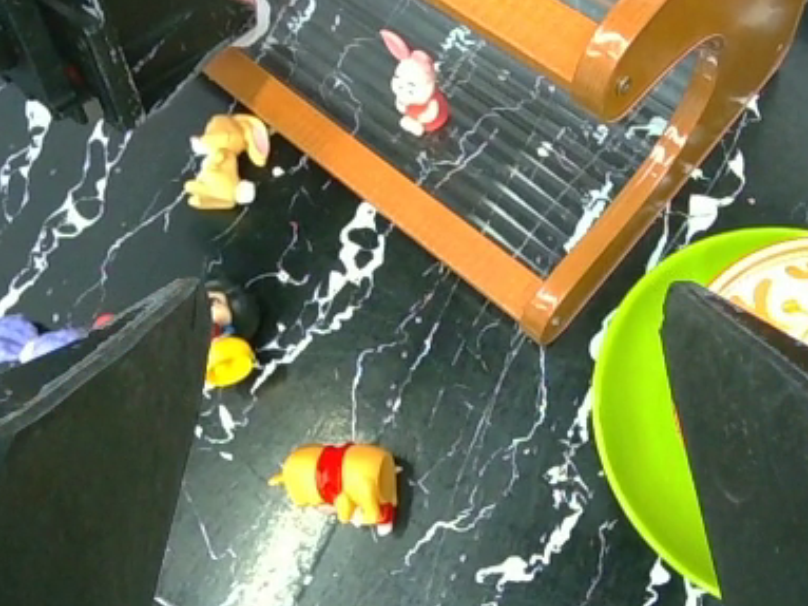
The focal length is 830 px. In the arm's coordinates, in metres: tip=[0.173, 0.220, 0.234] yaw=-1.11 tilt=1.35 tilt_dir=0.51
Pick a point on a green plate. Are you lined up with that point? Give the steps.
Green plate: at (642, 455)
Spot straight below the gripper: (552, 477)
Error right in the image ~ 0.037 m
Error up in the image ~ 0.006 m
Image right, in the arm's axes = (cos(yaw), sin(yaw)) = (cos(-1.11), sin(-1.11)) = (0.445, -0.896)
Image up, in the arm's axes = (-sin(yaw), cos(yaw)) = (0.896, 0.445)
Move = error right * image right + error up * image up = 0.037 * (0.445, -0.896) + 0.006 * (0.896, 0.445) = (0.022, -0.030) m
Goal = tip + move = (0.173, 0.220) + (0.022, -0.030) = (0.195, 0.190) m
Distance to move = sqrt(0.022**2 + (-0.030)**2) = 0.037 m
Lined up (within 0.02 m)? 0.037 >= 0.02, so no
